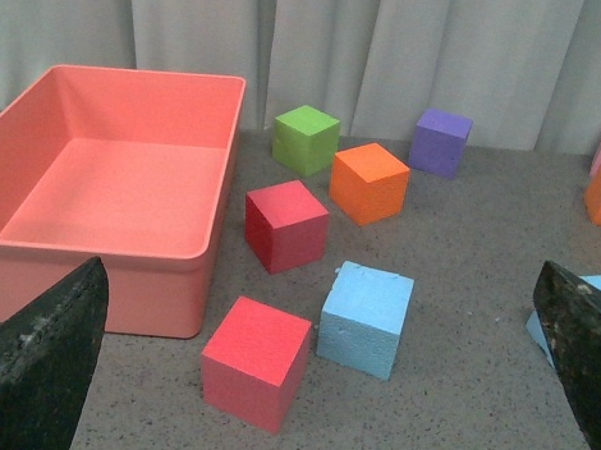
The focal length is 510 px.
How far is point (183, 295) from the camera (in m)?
0.384
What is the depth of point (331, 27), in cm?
65.8
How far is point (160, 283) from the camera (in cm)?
37.5
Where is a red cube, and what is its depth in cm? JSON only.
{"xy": [255, 356], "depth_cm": 34.4}
